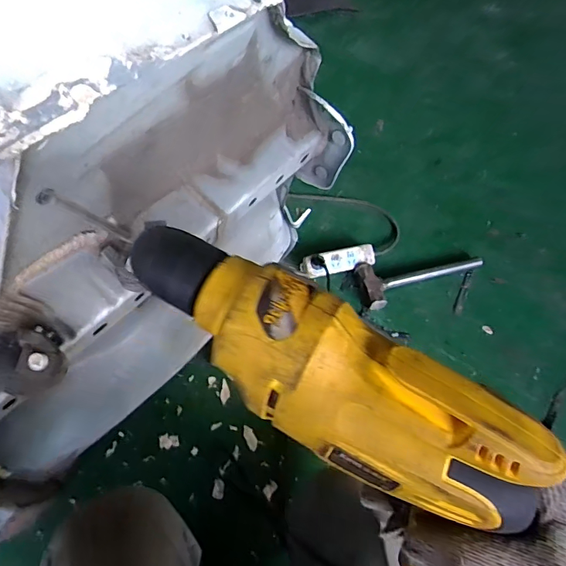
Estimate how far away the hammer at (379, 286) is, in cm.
108.3
